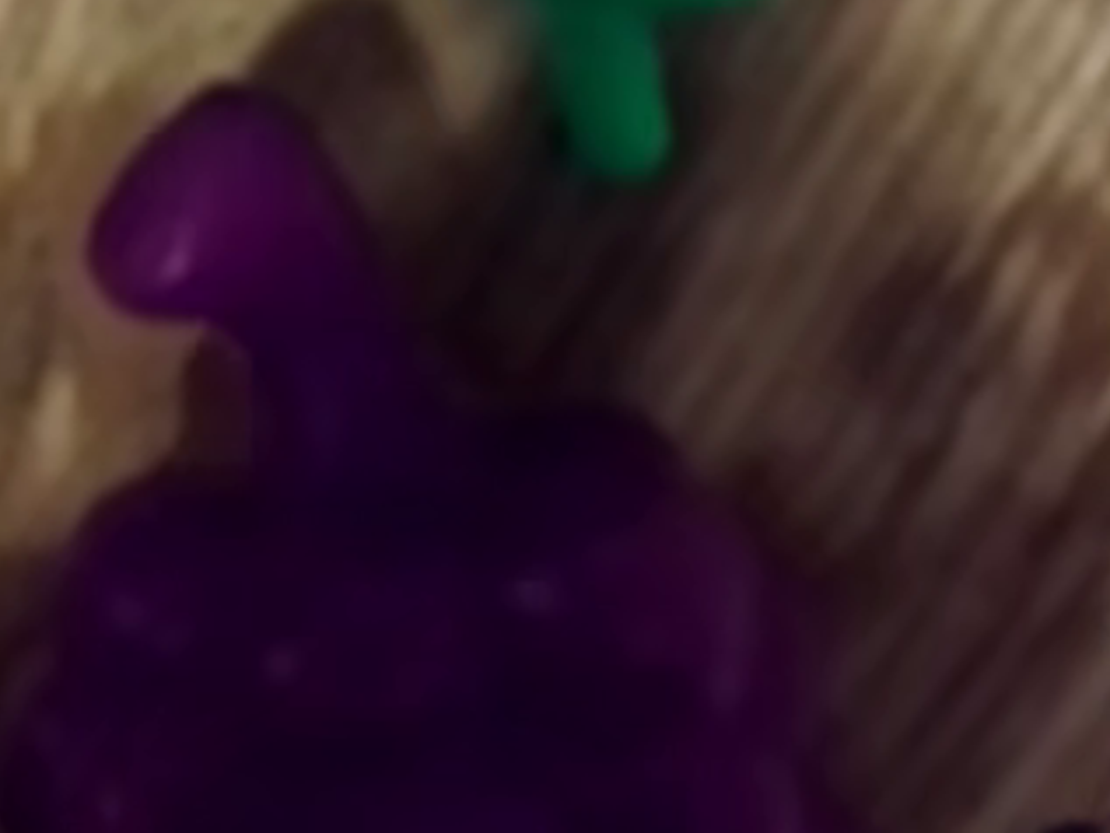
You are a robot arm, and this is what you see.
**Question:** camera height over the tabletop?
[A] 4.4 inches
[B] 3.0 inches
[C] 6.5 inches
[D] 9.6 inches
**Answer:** [A]

